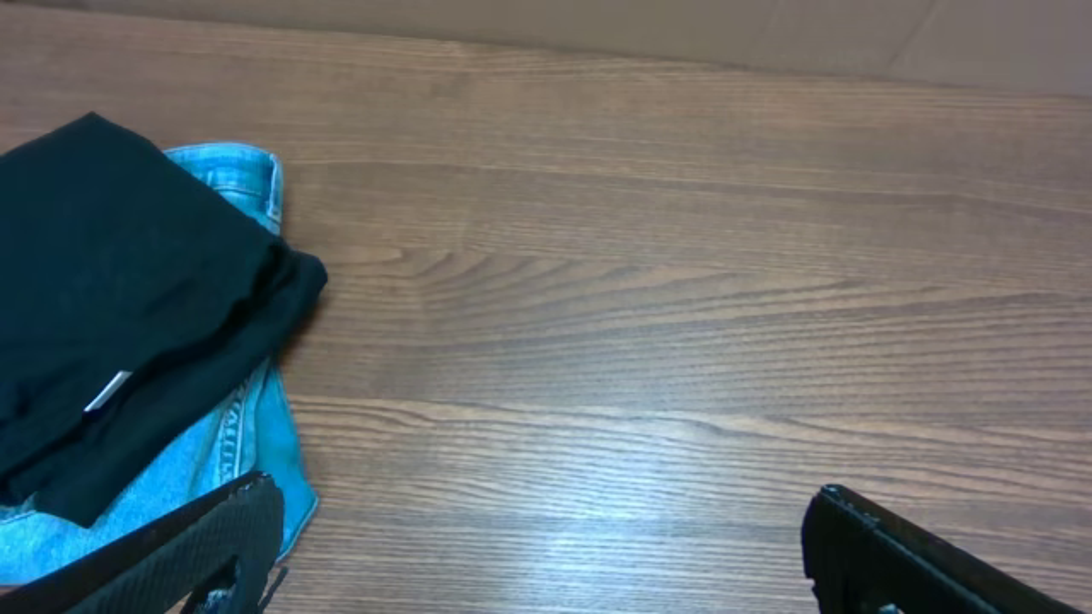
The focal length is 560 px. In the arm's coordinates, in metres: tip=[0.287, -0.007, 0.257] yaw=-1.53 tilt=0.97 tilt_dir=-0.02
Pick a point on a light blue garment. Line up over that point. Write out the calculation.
Light blue garment: pixel (241, 440)
Spot straight below the gripper: (504, 584)
Error right in the picture ≈ -0.158 m
Error up in the picture ≈ 0.073 m
Picture right, in the arm's axes = (cos(yaw), sin(yaw)) = (cos(-1.53), sin(-1.53)) = (0.041, -0.999)
Picture up, in the arm's axes = (-sin(yaw), cos(yaw)) = (0.999, 0.041)
Move = error right * picture right + error up * picture up = -0.158 * (0.041, -0.999) + 0.073 * (0.999, 0.041) = (0.066, 0.161) m
Goal = tip + move = (0.287, -0.007) + (0.066, 0.161) = (0.353, 0.154) m
Distance to move = sqrt(0.066^2 + 0.161^2) = 0.174 m
Already lined up (within 0.02 m)? 0.174 >= 0.02, so no
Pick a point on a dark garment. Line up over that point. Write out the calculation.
Dark garment: pixel (161, 290)
Spot straight below the gripper: (504, 584)
Error right in the picture ≈ -0.210 m
Error up in the picture ≈ 0.150 m
Picture right, in the arm's axes = (cos(yaw), sin(yaw)) = (cos(-1.53), sin(-1.53)) = (0.041, -0.999)
Picture up, in the arm's axes = (-sin(yaw), cos(yaw)) = (0.999, 0.041)
Move = error right * picture right + error up * picture up = -0.210 * (0.041, -0.999) + 0.150 * (0.999, 0.041) = (0.141, 0.216) m
Goal = tip + move = (0.287, -0.007) + (0.141, 0.216) = (0.428, 0.209) m
Distance to move = sqrt(0.141^2 + 0.216^2) = 0.258 m
Already lined up (within 0.02 m)? 0.258 >= 0.02, so no
